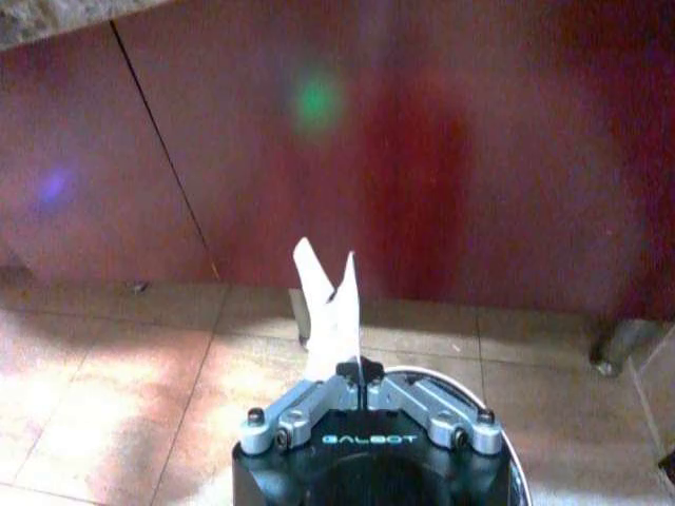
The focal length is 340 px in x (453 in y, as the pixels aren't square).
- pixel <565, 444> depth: 59.3 cm
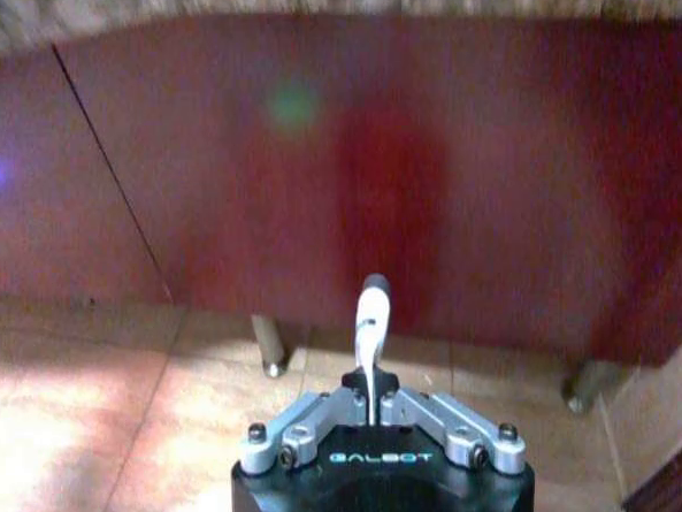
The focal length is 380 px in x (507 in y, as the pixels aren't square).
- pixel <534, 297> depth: 49.1 cm
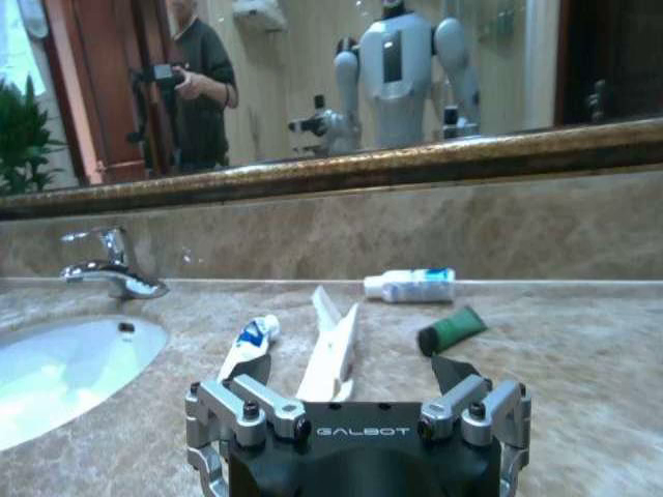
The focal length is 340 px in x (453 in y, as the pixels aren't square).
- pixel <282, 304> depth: 59.5 cm
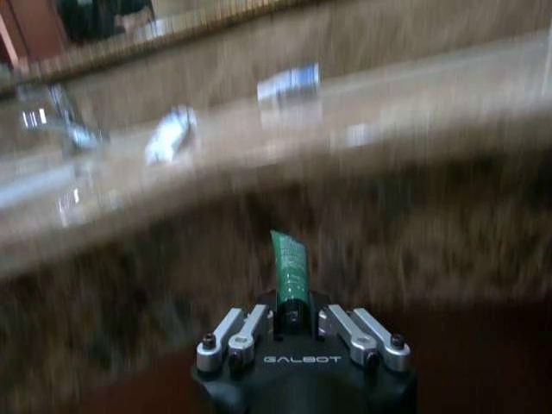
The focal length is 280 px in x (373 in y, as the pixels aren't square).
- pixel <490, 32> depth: 53.2 cm
